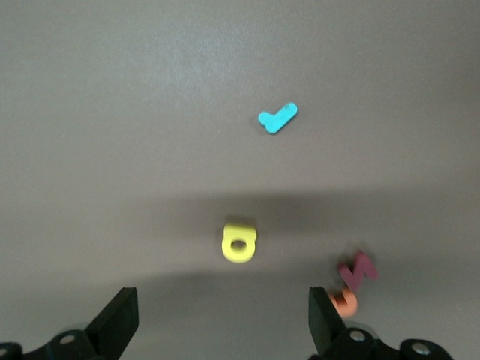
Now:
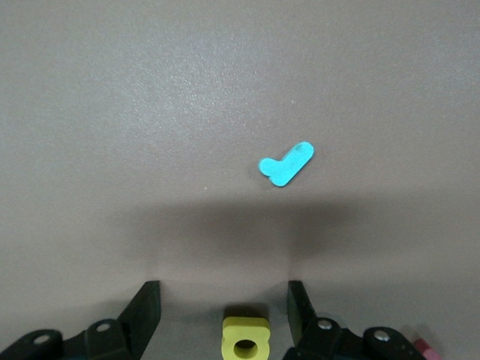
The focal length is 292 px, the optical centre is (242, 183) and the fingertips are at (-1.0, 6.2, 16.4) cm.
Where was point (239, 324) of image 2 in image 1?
[235, 227]
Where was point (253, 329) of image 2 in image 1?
[245, 232]
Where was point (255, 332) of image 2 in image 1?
[246, 234]
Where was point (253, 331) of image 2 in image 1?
[245, 233]
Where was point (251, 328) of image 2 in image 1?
[243, 232]
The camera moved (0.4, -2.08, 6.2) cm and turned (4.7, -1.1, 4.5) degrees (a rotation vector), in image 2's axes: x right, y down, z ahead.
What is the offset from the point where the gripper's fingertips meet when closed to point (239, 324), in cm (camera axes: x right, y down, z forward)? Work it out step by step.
Same point in image 1: (235, 227)
Lens distortion: small
Without the rotation = (235, 227) rotated by (-4.7, 1.1, -4.5) degrees = (245, 252)
Parallax in y = 252 - 324 = -72 px
Pixels from centre = 252 - 183 = 69 px
Depth = (focal length × move down - pixels from centre × move ahead) / parallax = (292 × (-2.08) - 69 × 6.2) / (-72) = (-607.36 - 427.8) / (-72) = -1035.16 / (-72) = 14.4 cm
Right of the camera = (x - centre x) × depth / focal length = (239 - 242) × 14.4 / 292 = -0.1 cm
Down from the camera = (y - centre y) × depth / focal length = (324 - 183) × 14.4 / 292 = 7.0 cm
Offset = (right, down, depth) - fingertips = (-0.1, 7.0, 14.4) - (-1.0, 6.2, 16.4) = (0.9, 0.8, -2.0) cm
Is that point where the fingertips would close? yes
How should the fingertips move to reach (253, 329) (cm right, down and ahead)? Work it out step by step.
Same point in image 1: (245, 232)
Lens distortion: small
Without the rotation = (245, 232) rotated by (-4.7, 1.1, -4.5) degrees = (256, 256)
Parallax in y = 256 - 329 = -73 px
Pixels from centre = 256 - 183 = 73 px
Depth = (focal length × move down - pixels from centre × move ahead) / parallax = (292 × (-2.08) - 73 × 6.2) / (-73) = (-607.36 - 452.6) / (-73) = -1059.96 / (-73) = 14.5 cm
Right of the camera = (x - centre x) × depth / focal length = (253 - 242) × 14.5 / 292 = 0.5 cm
Down from the camera = (y - centre y) × depth / focal length = (329 - 183) × 14.5 / 292 = 7.2 cm
Offset = (right, down, depth) - fingertips = (0.5, 7.2, 14.5) - (-1.0, 6.2, 16.4) = (1.5, 1.0, -1.9) cm
Is that point where the fingertips would close? yes
